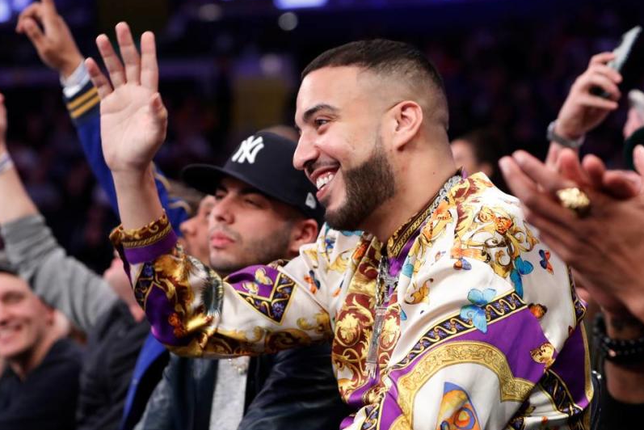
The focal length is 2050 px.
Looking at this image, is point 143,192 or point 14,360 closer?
point 143,192

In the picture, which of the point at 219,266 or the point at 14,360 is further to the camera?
the point at 14,360

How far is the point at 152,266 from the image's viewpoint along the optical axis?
4.32 m

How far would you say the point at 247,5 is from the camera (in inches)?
979

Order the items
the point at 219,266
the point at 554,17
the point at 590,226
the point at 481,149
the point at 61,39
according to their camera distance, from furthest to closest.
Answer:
the point at 554,17 > the point at 481,149 > the point at 61,39 > the point at 219,266 > the point at 590,226

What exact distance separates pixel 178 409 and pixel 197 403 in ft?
0.18

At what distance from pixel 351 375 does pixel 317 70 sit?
67cm

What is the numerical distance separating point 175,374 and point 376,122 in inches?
60.3

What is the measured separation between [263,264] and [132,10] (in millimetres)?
18461

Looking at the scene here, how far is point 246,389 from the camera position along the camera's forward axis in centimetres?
538

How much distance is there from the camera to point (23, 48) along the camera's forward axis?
25.6 m

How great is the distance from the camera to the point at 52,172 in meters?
21.6

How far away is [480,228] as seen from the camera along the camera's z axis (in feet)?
12.6

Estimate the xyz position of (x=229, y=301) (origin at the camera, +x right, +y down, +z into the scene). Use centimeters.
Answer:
(-21, 19, 455)

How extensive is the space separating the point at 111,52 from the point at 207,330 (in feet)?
2.09

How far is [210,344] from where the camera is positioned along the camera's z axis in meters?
4.49

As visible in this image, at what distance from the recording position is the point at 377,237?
4394 millimetres

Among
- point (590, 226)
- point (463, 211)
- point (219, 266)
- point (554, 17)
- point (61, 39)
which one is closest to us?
point (590, 226)

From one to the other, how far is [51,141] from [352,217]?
19.2m

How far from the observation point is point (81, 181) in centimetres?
2034

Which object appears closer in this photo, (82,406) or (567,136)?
(567,136)

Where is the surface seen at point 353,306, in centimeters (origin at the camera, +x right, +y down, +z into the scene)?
(7, 20, 439)

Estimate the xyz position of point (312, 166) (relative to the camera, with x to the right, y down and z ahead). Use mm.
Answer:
(-21, -104, 4348)
